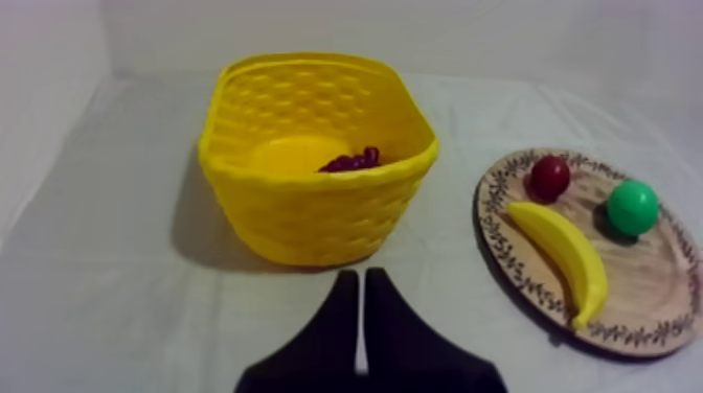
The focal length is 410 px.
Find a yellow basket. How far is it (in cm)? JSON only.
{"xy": [313, 214], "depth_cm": 29.2}
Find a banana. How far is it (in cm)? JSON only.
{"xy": [565, 256], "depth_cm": 35.3}
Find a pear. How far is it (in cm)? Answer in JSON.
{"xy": [633, 206], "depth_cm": 37.5}
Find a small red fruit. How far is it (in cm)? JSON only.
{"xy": [549, 176], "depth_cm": 42.6}
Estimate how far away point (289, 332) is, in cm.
30.4
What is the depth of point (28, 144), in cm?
39.5
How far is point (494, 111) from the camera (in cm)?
61.0
